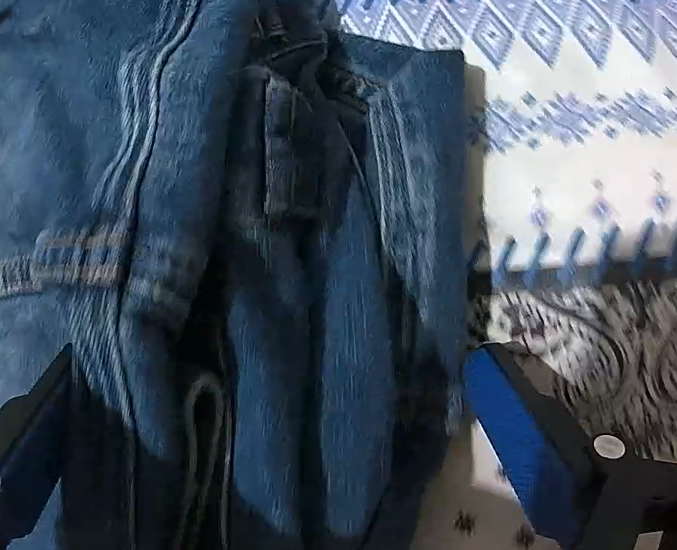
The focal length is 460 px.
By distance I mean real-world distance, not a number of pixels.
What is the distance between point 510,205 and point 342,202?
0.045 m

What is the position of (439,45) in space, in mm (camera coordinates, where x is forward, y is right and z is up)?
(135, 35, 73)

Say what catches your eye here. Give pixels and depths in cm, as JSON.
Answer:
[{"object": "patchwork bedspread", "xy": [633, 118], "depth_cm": 10.9}, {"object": "jeans", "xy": [184, 193], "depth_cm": 9.9}]

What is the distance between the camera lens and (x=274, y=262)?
109mm

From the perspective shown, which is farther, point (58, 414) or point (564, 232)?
point (564, 232)

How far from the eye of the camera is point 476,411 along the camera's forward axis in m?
0.106

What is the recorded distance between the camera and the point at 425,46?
0.137m

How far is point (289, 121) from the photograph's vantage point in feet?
0.371

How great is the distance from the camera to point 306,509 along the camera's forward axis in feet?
0.331

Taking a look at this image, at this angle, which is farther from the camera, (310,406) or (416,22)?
(416,22)

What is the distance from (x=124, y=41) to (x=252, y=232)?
70 mm

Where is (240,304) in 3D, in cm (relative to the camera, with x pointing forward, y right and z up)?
(10.3, -2.2, -0.7)

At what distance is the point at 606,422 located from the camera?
10.2cm

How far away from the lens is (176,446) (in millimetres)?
94

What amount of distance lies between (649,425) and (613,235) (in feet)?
0.165

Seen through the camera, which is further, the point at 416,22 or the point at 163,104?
the point at 416,22

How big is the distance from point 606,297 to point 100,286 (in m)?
0.123

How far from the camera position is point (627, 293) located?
0.104 metres
